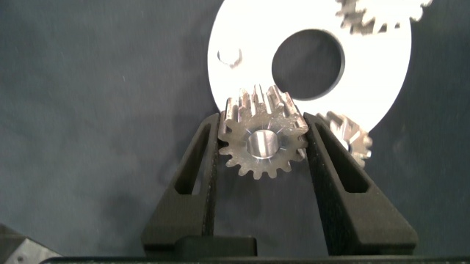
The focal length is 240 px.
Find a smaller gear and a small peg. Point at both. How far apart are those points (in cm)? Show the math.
Smaller gear: pixel (262, 143), depth: about 10.8 cm
Small peg: pixel (231, 56), depth: about 14.9 cm
Gap in the image plane: about 5.4 cm
Depth gap = 14.9 - 10.8 = 4.1 cm
Straight-line distance = sqrt(gap in the image plane^2 + depth gap^2) = sqrt(5.4^2 + 4.1^2) = 6.8 cm
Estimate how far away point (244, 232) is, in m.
0.221
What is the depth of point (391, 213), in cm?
6.7
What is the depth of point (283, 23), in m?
0.156
